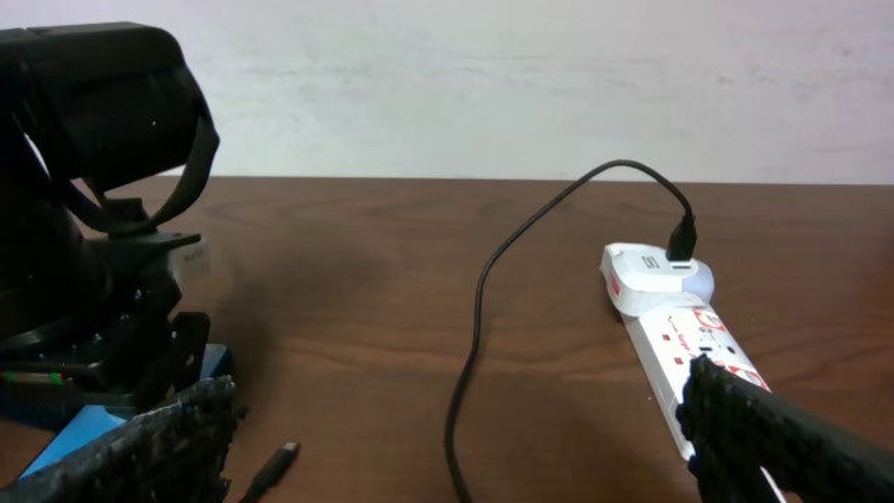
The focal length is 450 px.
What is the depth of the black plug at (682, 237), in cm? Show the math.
Physical size ≈ 3.6 cm
Endpoints: (677, 261), (688, 214)
Size in the image = sqrt((688 - 677)^2 + (261 - 214)^2) = 48 px
Depth = focal length * physical size / size in the image = 450 * 3.6 / 48 = 33.8 cm
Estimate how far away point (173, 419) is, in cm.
7.7
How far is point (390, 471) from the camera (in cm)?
25.6
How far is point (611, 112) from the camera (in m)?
0.545
